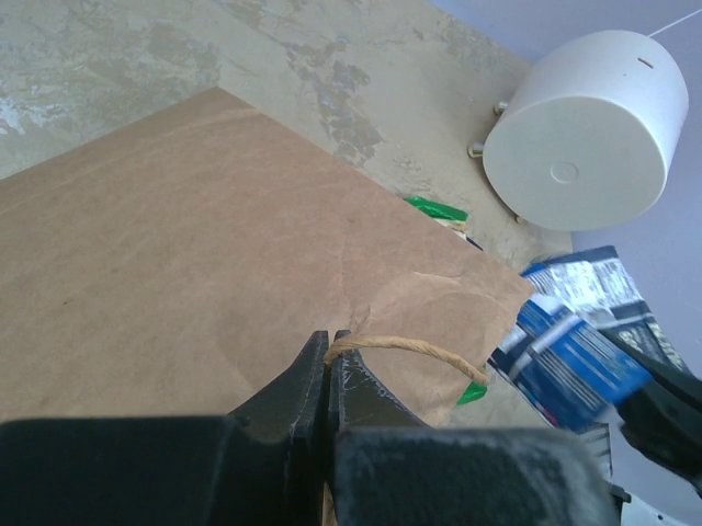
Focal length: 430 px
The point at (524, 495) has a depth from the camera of 3cm.
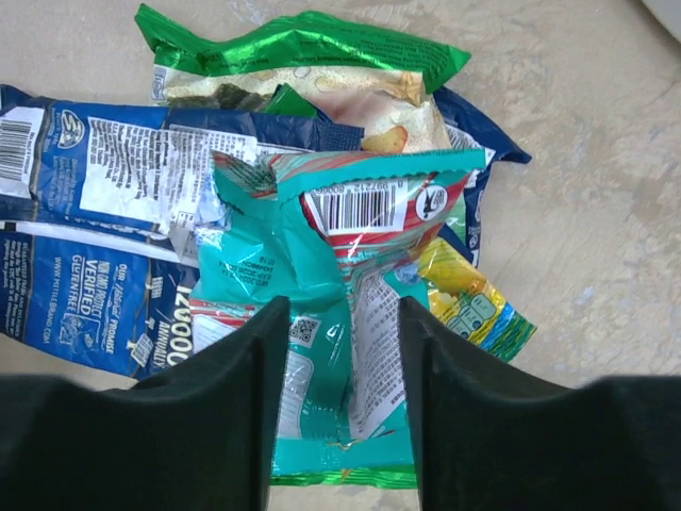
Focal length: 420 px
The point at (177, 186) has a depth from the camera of 21cm.
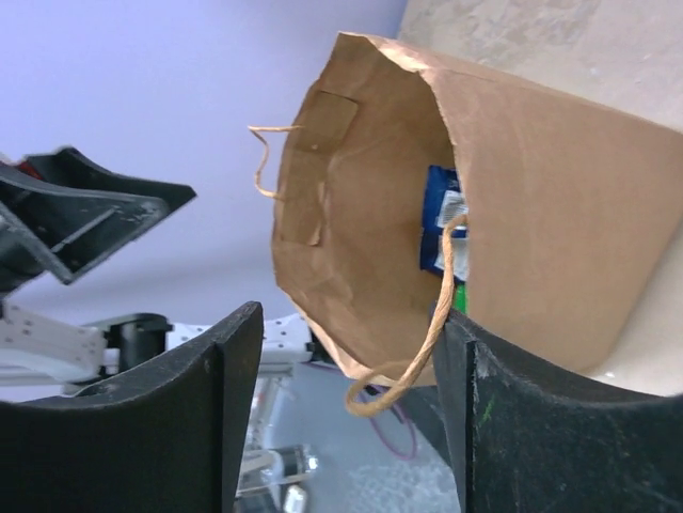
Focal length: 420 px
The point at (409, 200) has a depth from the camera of 46cm.
